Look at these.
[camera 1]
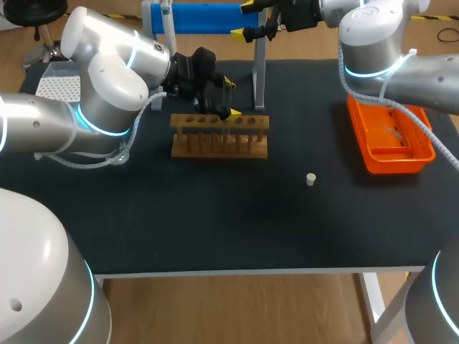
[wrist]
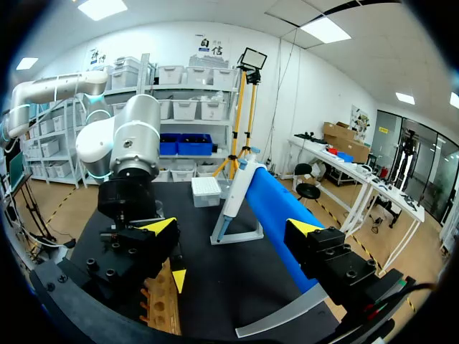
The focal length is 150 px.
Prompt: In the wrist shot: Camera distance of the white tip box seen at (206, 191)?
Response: around 559 mm

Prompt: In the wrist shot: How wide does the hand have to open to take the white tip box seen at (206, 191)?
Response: around 108 mm

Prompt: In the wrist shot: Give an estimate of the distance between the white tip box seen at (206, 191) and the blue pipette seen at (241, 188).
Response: around 305 mm

